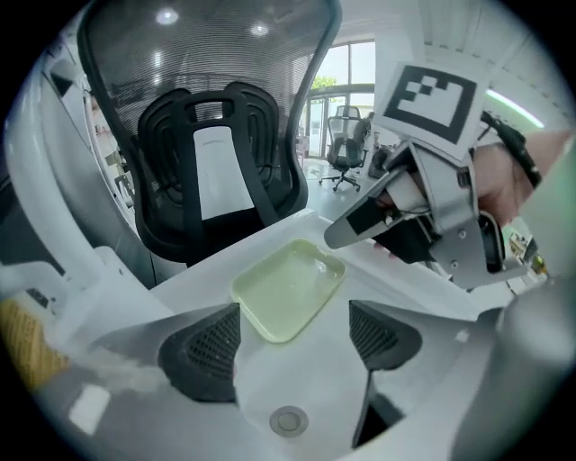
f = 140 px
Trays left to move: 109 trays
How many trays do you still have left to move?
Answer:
There are 109 trays left to move.
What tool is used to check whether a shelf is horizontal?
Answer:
A spirit level
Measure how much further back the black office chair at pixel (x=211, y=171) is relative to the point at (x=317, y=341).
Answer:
9.5 cm, approximately.
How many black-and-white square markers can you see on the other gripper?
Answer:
One marker
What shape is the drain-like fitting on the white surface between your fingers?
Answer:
Round
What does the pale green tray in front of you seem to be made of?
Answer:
It seems to be made of plastic.
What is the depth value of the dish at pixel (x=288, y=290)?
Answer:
Depth: 13.7 cm.
